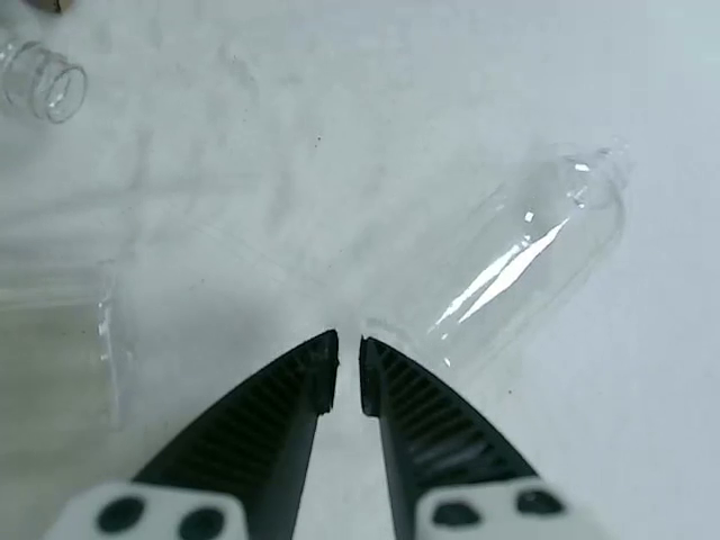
**Estimate, in the real 3D scene, the distance from the spot at pixel (345,138) to the spot at pixel (378,217). Reply in plain English.**
Straight-line distance, the spot at pixel (345,138) to the spot at pixel (378,217): 3.2cm.

**Quick one: the spot at pixel (232,456) or the spot at pixel (345,138), which is farther out from the camera? Answer in a sentence.**
Measured from the camera, the farther of the spot at pixel (345,138) and the spot at pixel (232,456) is the spot at pixel (345,138).

**Checking: how far is the spot at pixel (245,176) from my camera right now? Answer in a sentence.**
Looking through the camera, the spot at pixel (245,176) is about 16.9cm away.

**Depth estimate for the spot at pixel (415,332), please. Tell me briefly.**
The depth of the spot at pixel (415,332) is 17.0cm.

**Tell me the distance from the viewpoint to the spot at pixel (504,405). Answer in a sentence.**
The image puts the spot at pixel (504,405) at a depth of 17.2cm.

